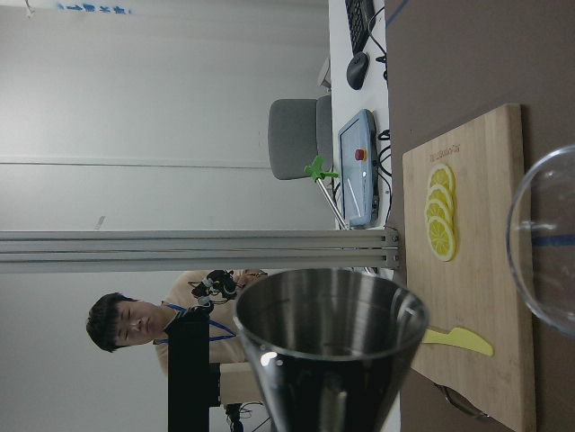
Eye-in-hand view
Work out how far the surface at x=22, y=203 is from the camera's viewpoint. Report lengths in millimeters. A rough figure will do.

2435

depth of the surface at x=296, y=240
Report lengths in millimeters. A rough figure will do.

677

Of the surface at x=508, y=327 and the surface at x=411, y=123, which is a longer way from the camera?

surface at x=411, y=123

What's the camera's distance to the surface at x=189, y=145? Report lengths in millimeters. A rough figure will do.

2632

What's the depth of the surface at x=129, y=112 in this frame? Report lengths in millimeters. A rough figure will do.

2598

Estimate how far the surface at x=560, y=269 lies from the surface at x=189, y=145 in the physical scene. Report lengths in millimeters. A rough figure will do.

2623

